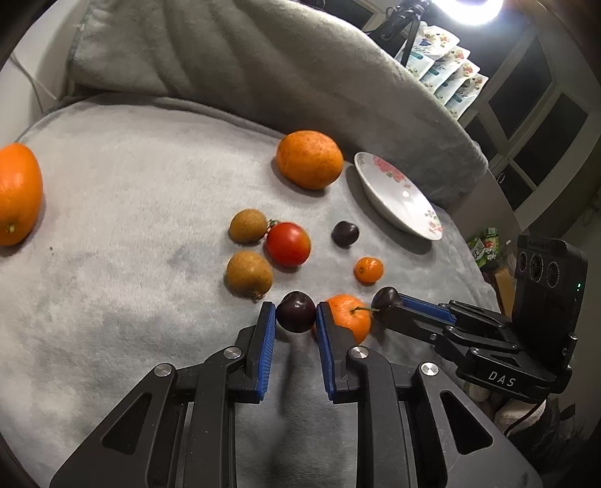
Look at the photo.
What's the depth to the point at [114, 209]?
12.6 centimetres
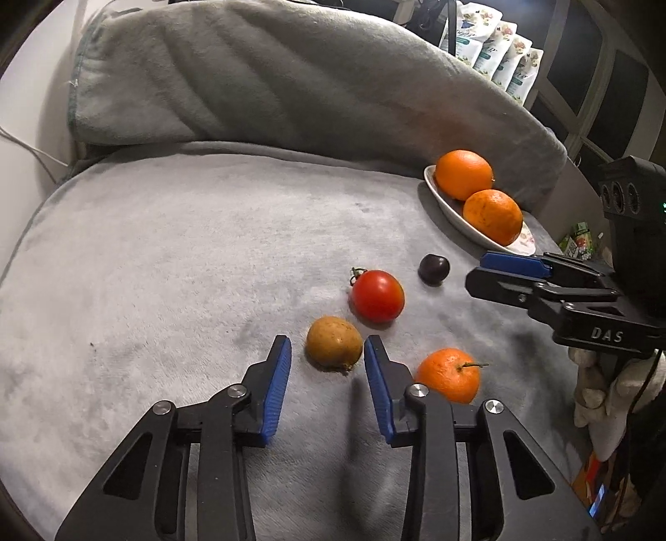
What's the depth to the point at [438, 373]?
11.5 centimetres
